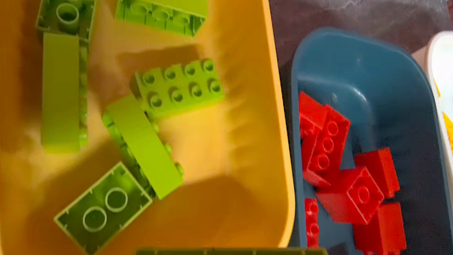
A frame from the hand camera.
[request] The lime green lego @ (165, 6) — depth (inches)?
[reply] 8.8 inches.
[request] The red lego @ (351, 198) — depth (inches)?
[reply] 10.0 inches.
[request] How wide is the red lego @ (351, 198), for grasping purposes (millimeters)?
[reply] Best guess: 47 millimeters.
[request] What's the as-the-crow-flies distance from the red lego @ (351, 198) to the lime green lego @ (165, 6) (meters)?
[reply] Straight line: 0.200 meters.
